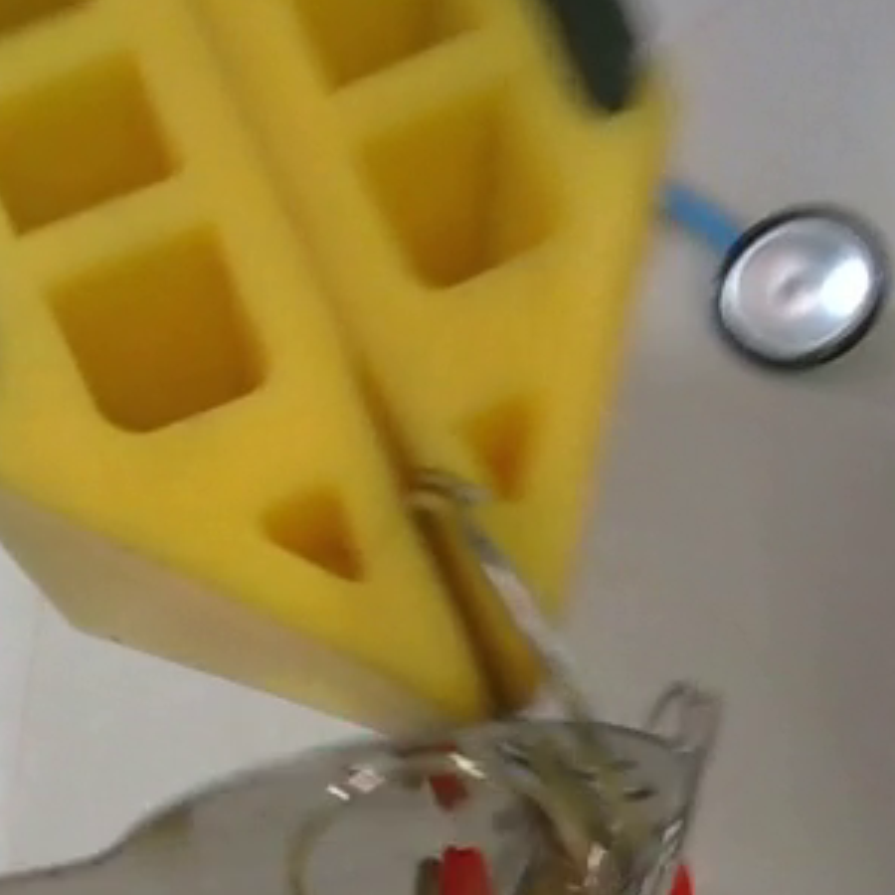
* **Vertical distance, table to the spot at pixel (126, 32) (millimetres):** 214
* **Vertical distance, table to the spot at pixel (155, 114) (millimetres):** 210
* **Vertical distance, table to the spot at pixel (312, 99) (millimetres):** 210
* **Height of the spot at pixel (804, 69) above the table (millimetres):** 0
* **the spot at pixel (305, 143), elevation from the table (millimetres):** 209
